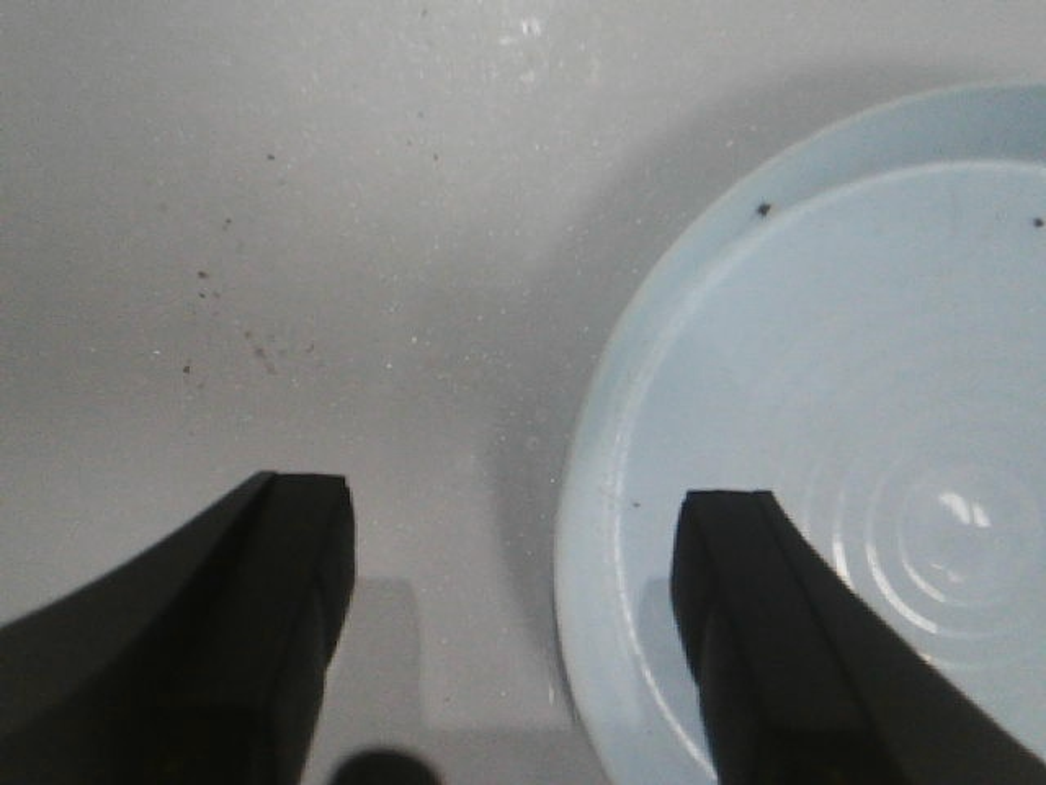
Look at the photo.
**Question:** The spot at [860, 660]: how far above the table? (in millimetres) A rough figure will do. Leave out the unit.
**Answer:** 100

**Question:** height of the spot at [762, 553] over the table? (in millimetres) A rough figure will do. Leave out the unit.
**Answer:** 80

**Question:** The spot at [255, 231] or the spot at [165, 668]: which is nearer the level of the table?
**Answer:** spot at [255, 231]

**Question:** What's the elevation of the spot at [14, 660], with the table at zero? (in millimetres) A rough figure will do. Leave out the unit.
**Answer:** 107

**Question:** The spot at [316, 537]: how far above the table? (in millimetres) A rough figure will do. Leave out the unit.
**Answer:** 78

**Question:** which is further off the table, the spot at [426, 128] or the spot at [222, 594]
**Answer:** spot at [222, 594]

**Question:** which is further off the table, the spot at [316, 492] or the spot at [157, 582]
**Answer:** spot at [157, 582]

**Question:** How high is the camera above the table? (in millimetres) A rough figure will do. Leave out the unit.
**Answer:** 178

